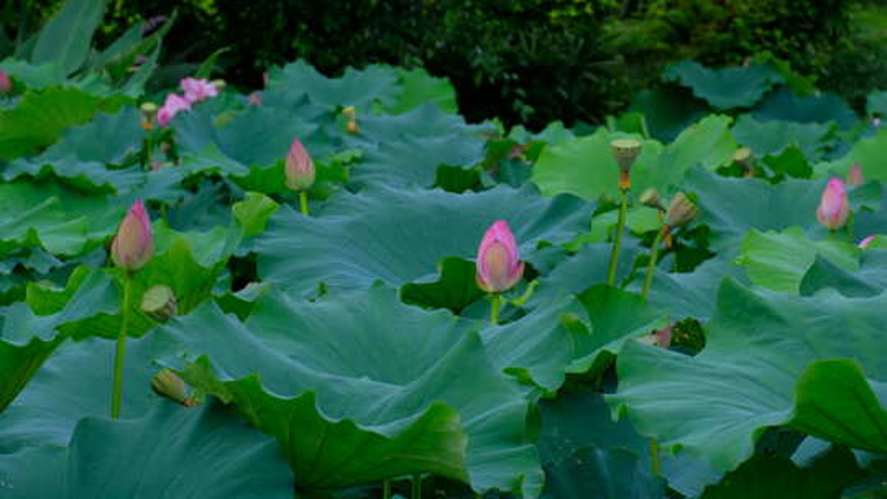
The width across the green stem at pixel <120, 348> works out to 0.01 m.
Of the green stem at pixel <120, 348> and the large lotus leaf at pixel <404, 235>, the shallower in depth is the green stem.
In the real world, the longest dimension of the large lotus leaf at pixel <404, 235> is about 0.61 m.
